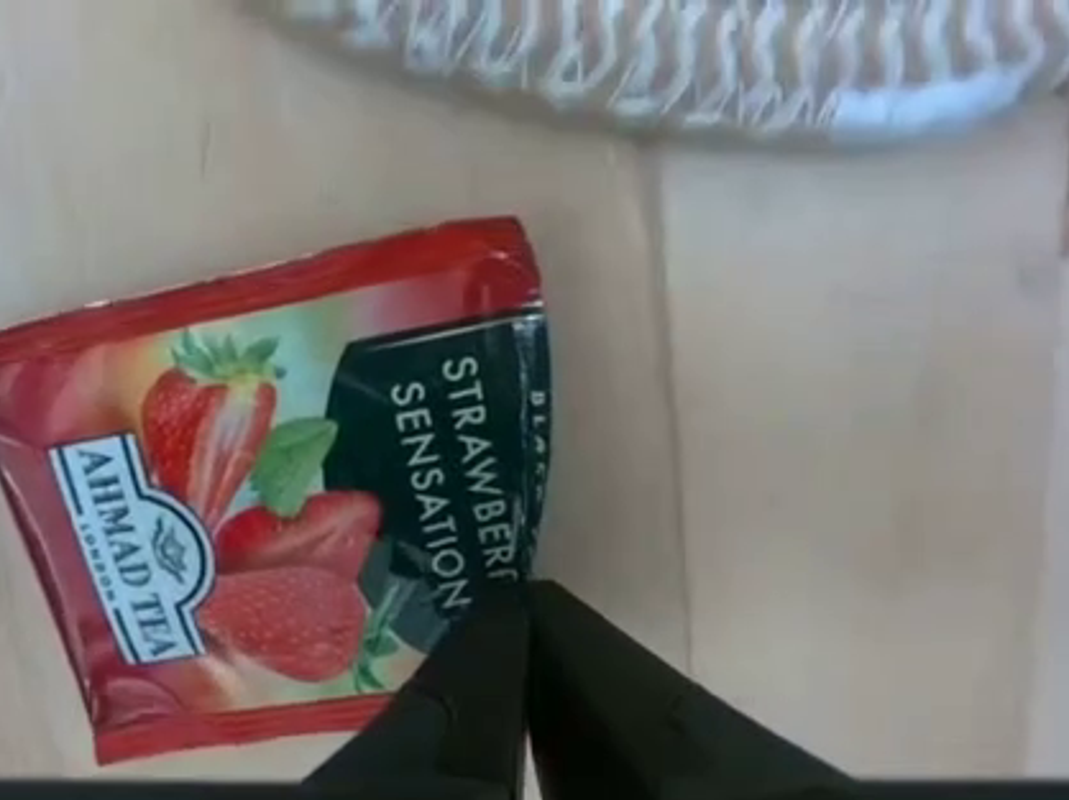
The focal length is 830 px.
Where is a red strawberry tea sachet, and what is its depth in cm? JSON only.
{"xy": [267, 430], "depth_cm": 9.9}
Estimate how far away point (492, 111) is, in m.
0.093
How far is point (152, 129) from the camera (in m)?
0.098
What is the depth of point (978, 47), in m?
0.080
